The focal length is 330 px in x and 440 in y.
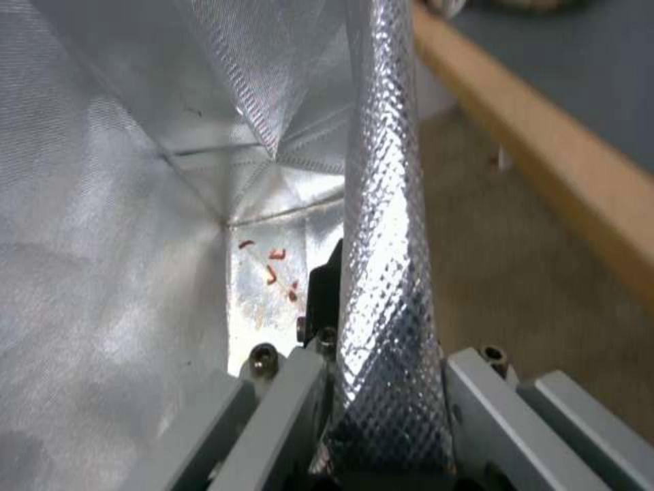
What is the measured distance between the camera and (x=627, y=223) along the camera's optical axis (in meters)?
0.175

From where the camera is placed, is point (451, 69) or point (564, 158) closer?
point (564, 158)

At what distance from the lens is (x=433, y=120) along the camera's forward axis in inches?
62.80

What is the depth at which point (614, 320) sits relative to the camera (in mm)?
886

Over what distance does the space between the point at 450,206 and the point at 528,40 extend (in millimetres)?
986

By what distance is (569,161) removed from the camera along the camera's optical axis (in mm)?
212

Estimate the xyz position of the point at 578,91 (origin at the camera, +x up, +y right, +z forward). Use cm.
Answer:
(9.1, 19.5, 25.5)

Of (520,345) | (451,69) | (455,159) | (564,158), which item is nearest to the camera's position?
(564,158)

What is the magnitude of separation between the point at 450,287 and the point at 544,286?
10.57 inches

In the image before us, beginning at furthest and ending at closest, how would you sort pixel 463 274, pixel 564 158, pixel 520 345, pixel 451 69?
pixel 463 274, pixel 520 345, pixel 451 69, pixel 564 158

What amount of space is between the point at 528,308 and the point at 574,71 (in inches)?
32.62

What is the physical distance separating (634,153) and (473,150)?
1.303 meters

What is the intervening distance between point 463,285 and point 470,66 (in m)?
0.834

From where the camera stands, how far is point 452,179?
134.0 cm

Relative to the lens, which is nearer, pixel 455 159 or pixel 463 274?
pixel 463 274

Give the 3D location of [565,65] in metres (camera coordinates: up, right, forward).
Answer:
(0.117, 0.203, 0.280)

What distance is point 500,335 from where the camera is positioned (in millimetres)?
939

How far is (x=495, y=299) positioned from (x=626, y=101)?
33.66 inches

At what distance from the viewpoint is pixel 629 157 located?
0.660 feet

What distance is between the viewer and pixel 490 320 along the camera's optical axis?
975 millimetres

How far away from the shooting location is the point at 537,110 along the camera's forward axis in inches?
9.99

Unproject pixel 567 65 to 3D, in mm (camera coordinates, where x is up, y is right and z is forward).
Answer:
(116, 205, 279)
